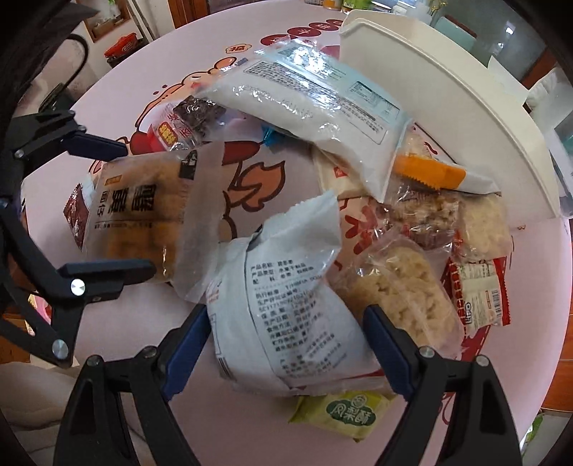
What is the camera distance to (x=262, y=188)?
0.16 meters

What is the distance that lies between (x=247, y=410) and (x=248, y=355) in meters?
0.08

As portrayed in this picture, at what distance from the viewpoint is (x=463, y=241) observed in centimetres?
13.1

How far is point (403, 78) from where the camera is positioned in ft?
0.48

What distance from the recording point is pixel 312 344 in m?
0.08

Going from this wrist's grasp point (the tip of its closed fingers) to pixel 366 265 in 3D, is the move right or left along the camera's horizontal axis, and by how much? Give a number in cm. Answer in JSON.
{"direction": "right", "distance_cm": 4.7}

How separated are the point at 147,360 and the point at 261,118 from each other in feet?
0.47

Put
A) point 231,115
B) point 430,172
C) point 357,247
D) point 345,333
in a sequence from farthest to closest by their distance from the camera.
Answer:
1. point 231,115
2. point 357,247
3. point 430,172
4. point 345,333

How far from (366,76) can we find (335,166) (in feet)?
0.48

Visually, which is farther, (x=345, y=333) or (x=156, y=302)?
(x=156, y=302)

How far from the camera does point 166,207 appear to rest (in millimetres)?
108

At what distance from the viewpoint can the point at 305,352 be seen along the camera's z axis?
8.0cm

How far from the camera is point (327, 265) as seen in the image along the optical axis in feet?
0.31

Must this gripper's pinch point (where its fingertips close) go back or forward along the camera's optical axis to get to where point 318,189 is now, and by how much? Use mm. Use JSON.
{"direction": "forward", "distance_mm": 29}

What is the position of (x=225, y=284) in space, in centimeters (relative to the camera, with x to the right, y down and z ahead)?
(-2.8, 1.7, 9.5)

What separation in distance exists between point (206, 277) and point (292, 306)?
0.187 feet

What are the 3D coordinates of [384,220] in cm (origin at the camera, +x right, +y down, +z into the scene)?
(7.5, -2.0, 15.5)

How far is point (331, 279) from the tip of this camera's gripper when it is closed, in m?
0.03

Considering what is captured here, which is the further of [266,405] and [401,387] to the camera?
[266,405]

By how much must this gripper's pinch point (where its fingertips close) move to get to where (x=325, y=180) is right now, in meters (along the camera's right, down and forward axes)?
(0.026, -0.084, 0.021)

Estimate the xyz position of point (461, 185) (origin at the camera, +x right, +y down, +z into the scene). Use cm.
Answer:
(13.1, -4.6, 12.2)

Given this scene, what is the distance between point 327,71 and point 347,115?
5.9cm

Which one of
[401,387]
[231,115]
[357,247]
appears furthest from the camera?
[231,115]

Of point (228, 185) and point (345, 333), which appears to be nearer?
point (345, 333)

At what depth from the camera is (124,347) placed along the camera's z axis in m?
0.12

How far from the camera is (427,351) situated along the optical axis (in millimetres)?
66

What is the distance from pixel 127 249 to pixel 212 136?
0.392 feet
